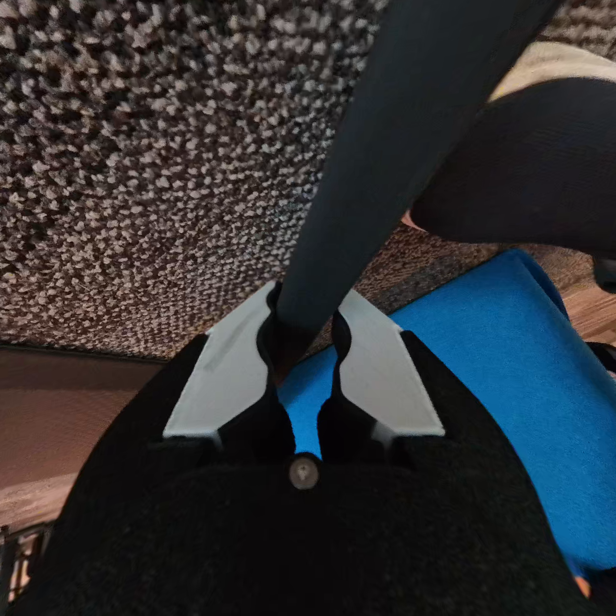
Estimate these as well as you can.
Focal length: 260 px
Q1. Any idea how far the dark flat strap at 376,160 is from point 567,251?
1: 49.8 centimetres
2: 78.3 centimetres
3: 123.3 centimetres
4: 31.6 centimetres
A1. 1

Q2. i need the depth for point 198,133
1: 1.4 centimetres
2: 11.6 centimetres
3: 5.7 centimetres
4: 2.8 centimetres
A2. 2

Q3. The dark flat strap at 376,160 closer than 3.5 centimetres to the lens?
1: Yes
2: No
A3. 2

Q4. Which is the closer of the two, point 567,251 or point 594,614?
1: point 594,614
2: point 567,251
A4. 1

Q5. What distance is there between point 198,133 and point 289,249?
1: 9.6 centimetres
2: 15.1 centimetres
A5. 1

Q6. Which object lies further away from the lens, point 504,290 or point 312,50?
1: point 504,290
2: point 312,50
A6. 1

Q7. How far is point 563,457 from where the picture was taken?
1: 37.6 centimetres
2: 22.5 centimetres
A7. 2

Q8. Checking: how far is point 289,249 from my camera right now?
1: 19.9 centimetres
2: 5.1 centimetres
3: 2.6 centimetres
4: 10.1 centimetres
A8. 1

